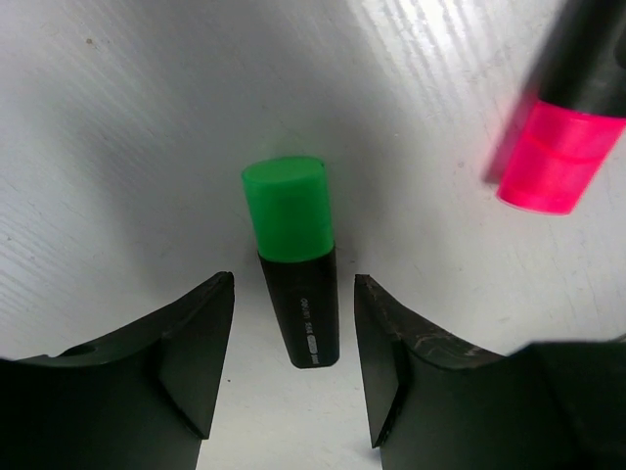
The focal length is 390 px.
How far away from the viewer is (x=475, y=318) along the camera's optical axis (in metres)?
0.180

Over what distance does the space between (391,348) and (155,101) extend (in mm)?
96

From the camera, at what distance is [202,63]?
4.27 inches

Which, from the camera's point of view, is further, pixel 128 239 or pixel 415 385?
pixel 128 239

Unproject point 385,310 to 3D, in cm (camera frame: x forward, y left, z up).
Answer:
(10.2, -2.1, -1.9)

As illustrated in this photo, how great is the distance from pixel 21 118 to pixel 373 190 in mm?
115

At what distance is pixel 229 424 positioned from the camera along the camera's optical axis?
0.236 metres

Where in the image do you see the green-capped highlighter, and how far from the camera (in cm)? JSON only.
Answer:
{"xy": [292, 258], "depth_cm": 13.3}

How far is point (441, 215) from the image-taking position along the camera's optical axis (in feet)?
0.470

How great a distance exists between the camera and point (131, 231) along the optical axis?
0.473ft

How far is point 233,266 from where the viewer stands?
0.156 meters

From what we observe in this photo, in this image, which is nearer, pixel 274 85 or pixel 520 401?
pixel 520 401

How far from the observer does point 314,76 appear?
0.366 ft

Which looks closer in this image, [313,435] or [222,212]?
[222,212]

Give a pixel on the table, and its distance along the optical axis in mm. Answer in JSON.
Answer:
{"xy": [117, 146], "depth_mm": 123}

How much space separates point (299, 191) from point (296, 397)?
0.145 m

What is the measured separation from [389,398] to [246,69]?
0.309ft

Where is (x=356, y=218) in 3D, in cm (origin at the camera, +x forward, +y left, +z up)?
(14.3, -1.9, 0.7)

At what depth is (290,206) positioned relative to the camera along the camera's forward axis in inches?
4.73
